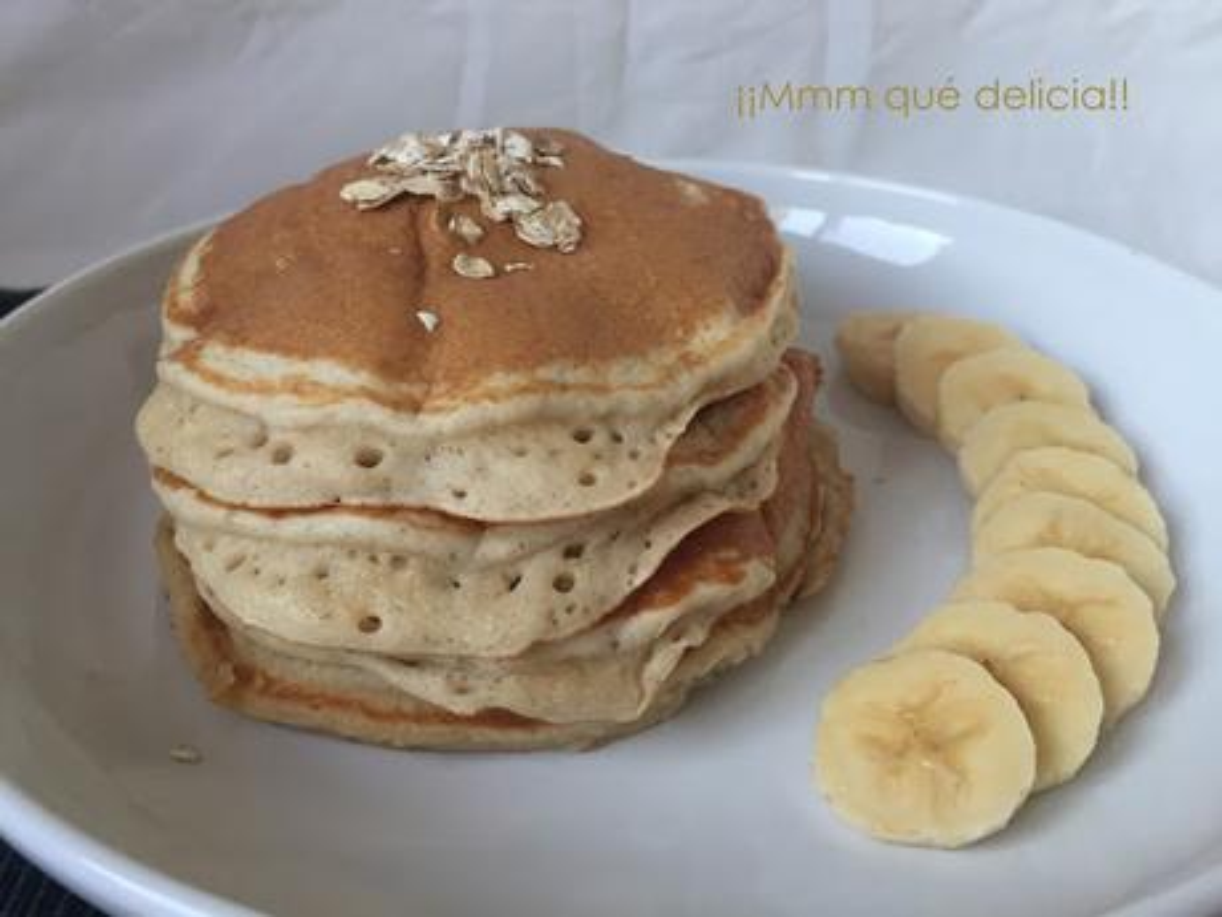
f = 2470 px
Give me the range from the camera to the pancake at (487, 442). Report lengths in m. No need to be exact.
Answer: 0.38
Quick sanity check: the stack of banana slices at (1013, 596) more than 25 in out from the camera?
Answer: nope
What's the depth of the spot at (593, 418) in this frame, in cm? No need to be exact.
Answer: 38
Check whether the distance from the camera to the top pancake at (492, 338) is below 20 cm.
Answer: nope
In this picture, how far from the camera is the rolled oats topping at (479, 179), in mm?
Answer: 424
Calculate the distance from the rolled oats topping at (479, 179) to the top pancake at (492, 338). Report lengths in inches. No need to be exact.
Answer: 2
